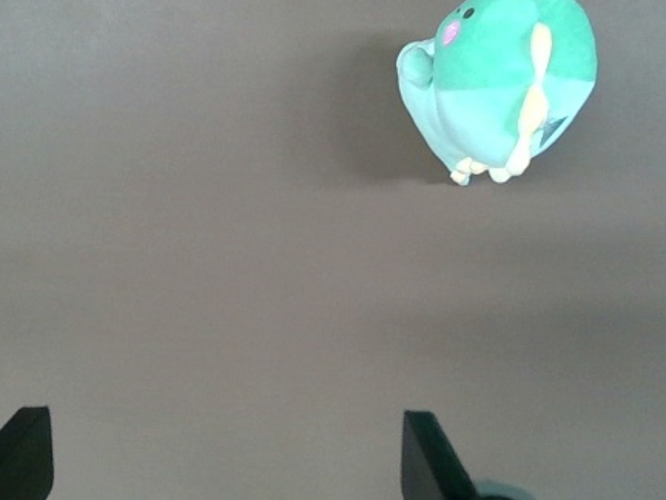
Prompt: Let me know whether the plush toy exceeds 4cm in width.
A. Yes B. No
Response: A

